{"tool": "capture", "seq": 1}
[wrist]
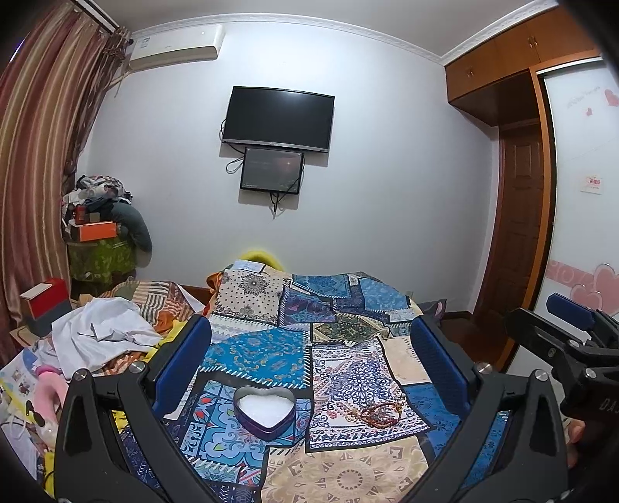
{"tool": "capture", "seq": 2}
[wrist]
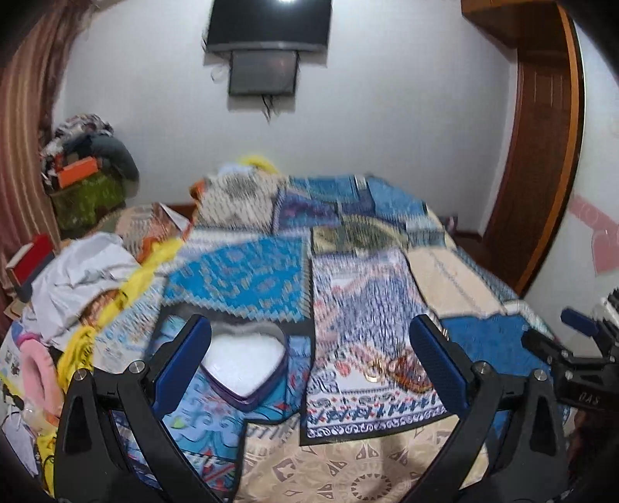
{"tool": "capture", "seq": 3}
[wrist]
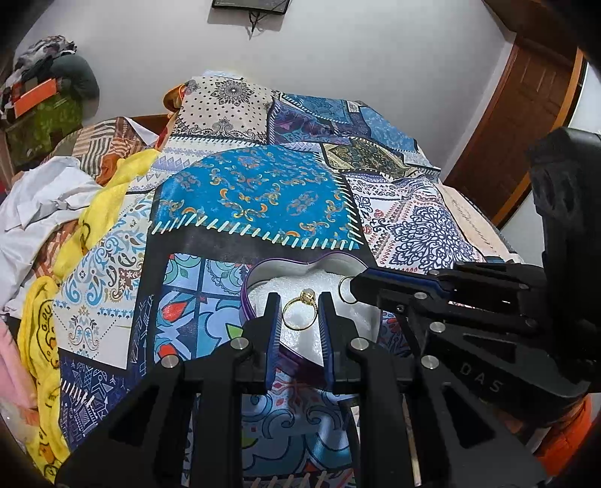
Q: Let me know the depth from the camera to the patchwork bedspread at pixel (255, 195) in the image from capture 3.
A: 0.25m
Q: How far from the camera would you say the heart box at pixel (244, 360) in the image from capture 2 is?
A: 0.22m
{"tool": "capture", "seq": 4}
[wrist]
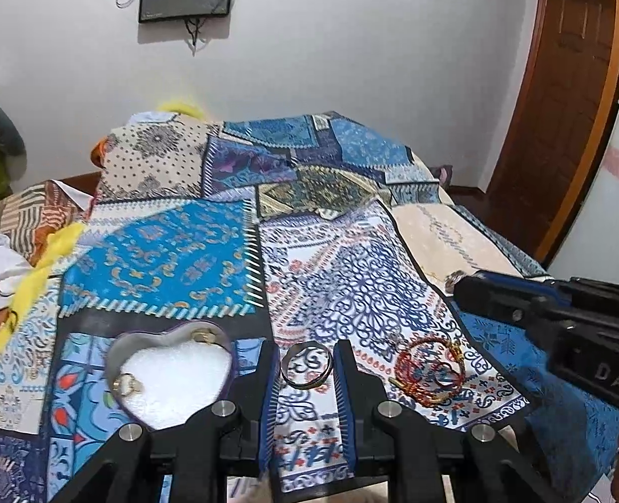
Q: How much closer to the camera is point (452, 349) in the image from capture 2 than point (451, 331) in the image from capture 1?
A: 1.74m
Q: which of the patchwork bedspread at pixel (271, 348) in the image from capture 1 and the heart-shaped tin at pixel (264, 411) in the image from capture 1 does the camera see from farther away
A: the patchwork bedspread
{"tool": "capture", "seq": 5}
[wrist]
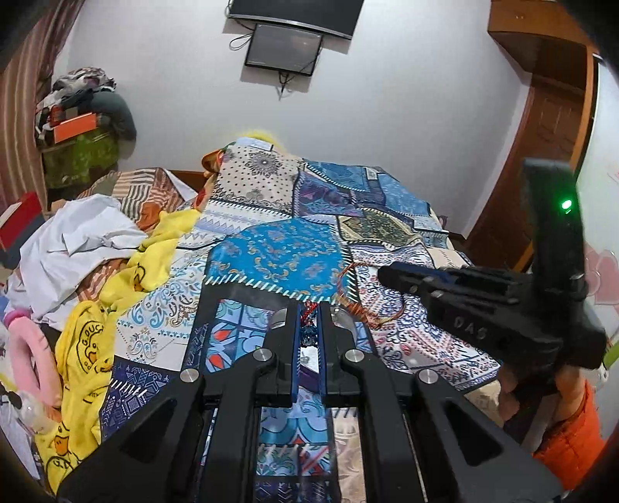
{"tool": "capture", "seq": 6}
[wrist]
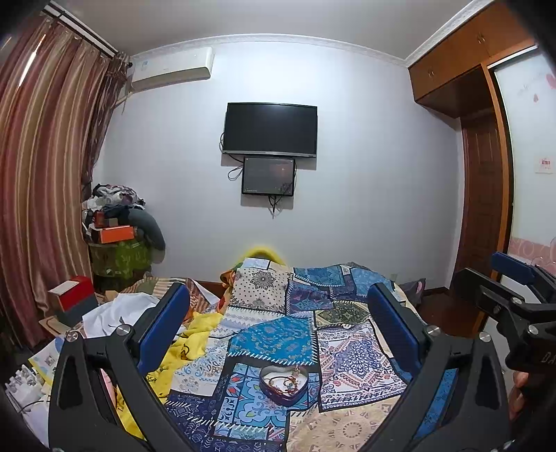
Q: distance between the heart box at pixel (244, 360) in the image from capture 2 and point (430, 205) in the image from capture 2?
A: 1.96m
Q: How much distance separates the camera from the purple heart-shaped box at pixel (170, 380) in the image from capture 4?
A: 0.19m
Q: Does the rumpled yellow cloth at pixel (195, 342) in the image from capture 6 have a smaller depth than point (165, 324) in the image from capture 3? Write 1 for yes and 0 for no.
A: 0
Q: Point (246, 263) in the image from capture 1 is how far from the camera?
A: 0.98m
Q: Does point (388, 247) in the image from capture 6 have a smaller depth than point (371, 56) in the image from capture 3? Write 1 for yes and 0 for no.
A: 0
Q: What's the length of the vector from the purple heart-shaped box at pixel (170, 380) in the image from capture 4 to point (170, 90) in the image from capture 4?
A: 1.43m
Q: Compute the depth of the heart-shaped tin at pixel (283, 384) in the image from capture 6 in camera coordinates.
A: 0.34m
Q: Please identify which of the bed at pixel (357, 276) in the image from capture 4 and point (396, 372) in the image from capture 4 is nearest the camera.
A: point (396, 372) in the image from capture 4
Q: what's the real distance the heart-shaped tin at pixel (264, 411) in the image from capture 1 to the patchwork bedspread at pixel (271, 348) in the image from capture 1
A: 0.20m
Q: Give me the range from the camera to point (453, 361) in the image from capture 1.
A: 0.07m
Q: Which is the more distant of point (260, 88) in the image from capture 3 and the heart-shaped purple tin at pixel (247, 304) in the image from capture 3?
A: point (260, 88) in the image from capture 3
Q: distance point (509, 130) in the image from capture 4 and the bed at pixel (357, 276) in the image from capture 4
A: 2.24m
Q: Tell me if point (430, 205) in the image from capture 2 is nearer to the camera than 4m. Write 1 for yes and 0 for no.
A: 1
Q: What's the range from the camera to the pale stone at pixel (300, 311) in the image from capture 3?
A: 0.15m
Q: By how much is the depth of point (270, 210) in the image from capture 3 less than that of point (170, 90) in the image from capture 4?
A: 0.96m
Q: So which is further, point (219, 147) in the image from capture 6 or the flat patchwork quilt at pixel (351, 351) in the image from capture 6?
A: point (219, 147) in the image from capture 6
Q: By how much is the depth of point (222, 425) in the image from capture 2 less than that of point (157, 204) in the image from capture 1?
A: 1.34m
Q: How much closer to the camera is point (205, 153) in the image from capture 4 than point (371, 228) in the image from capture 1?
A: 1.14m
